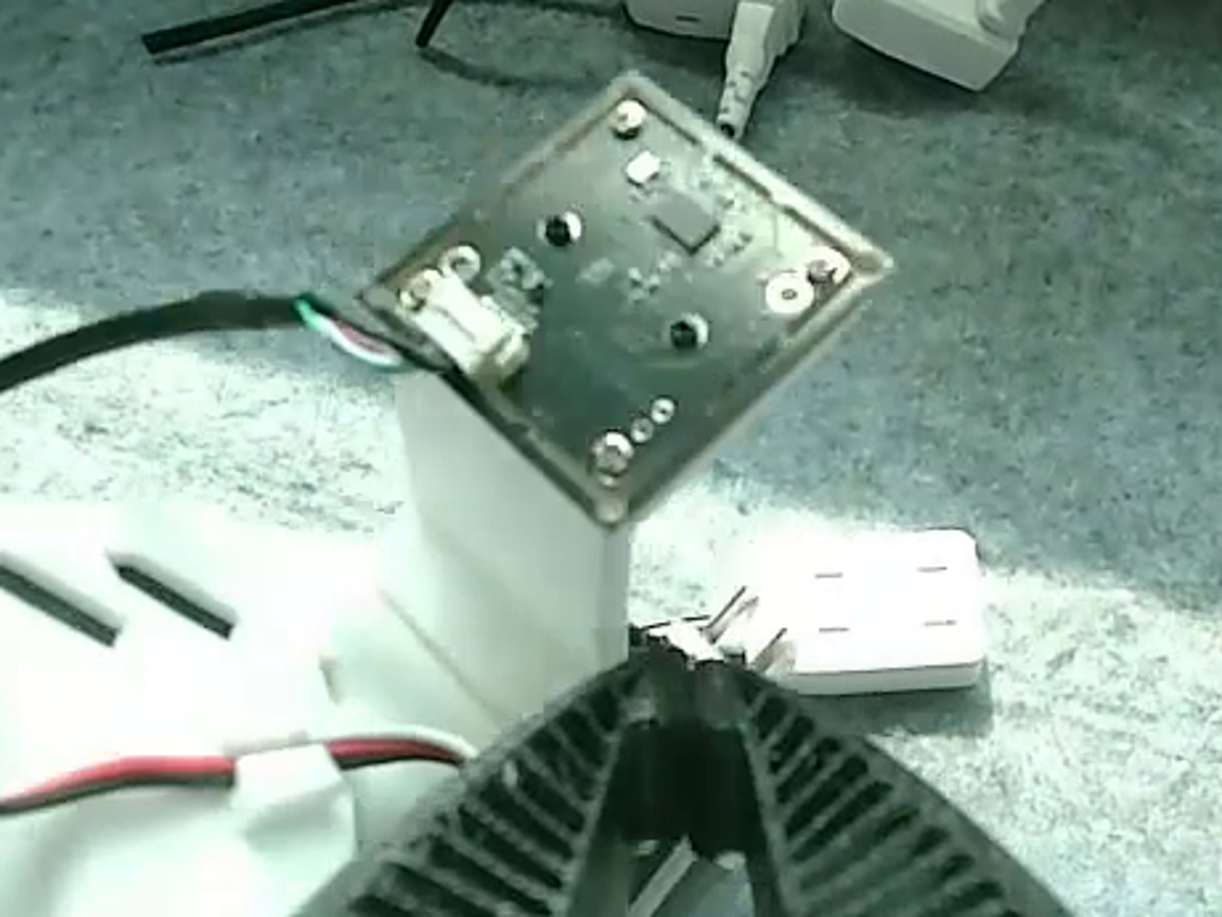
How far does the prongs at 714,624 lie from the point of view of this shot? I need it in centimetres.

About 25.6cm from the camera.

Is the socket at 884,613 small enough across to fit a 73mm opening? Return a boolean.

true

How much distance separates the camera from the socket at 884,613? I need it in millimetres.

I'd estimate 250mm.

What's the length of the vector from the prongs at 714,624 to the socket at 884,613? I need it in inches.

approx 1.4in

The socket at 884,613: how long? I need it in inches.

Probably 2.2in.

